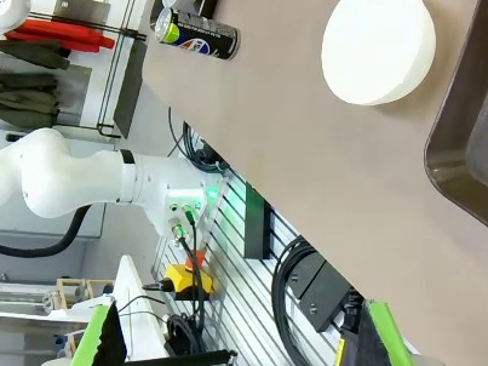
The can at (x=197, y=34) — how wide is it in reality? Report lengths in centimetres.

4.9 cm.

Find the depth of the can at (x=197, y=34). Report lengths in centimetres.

58.3 cm.

